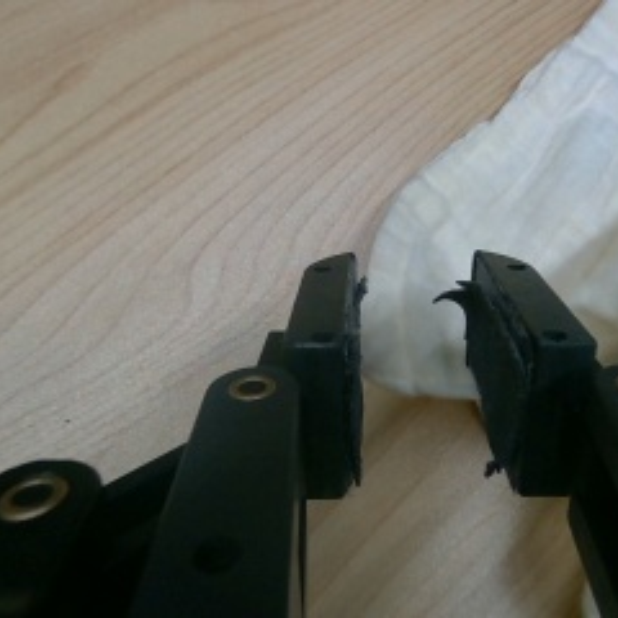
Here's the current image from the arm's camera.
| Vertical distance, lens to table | 130 mm. |
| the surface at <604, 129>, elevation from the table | 0 mm. |
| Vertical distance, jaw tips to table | 27 mm. |
